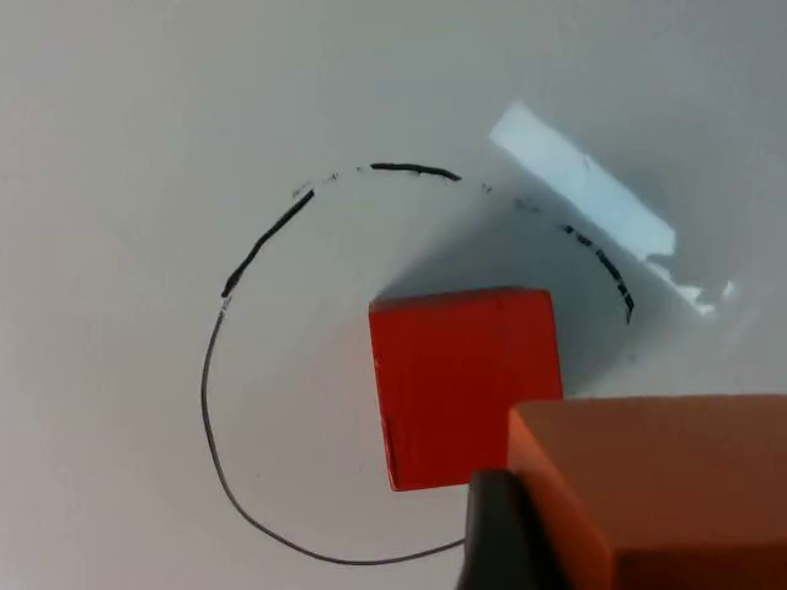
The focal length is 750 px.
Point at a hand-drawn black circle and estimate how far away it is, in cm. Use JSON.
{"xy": [413, 169], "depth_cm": 24.7}
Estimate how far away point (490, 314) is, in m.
0.195
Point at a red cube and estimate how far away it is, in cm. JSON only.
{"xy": [460, 357], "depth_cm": 19.4}
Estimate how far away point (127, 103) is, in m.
0.248
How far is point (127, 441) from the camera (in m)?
0.249
